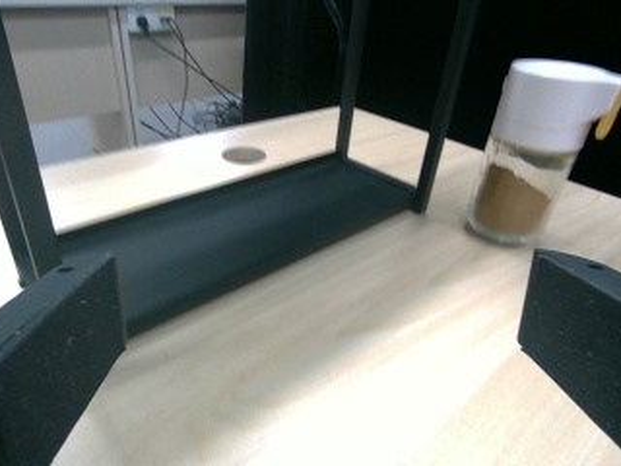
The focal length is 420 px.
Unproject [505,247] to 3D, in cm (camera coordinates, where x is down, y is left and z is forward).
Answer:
(1.1, -14.5, 32.2)

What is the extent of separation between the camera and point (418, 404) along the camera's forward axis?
7.89 inches

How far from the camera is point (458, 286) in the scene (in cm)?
28.0

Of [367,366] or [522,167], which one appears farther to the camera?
[522,167]

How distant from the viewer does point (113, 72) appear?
4.419 ft

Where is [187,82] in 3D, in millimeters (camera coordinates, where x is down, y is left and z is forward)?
(-557, 457, 1535)

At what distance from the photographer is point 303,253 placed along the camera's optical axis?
0.952 ft

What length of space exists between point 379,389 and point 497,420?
0.05 m

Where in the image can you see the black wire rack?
[235, 233]

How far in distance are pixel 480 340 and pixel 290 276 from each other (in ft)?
0.39

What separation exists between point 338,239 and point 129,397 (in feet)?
0.58

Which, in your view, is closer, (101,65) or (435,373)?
(435,373)

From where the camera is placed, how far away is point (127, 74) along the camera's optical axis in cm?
136.3

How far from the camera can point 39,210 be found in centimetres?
16.9

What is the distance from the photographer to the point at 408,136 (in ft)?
1.68

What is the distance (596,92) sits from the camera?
0.27m

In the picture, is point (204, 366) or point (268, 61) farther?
point (268, 61)

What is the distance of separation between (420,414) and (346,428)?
0.04 meters
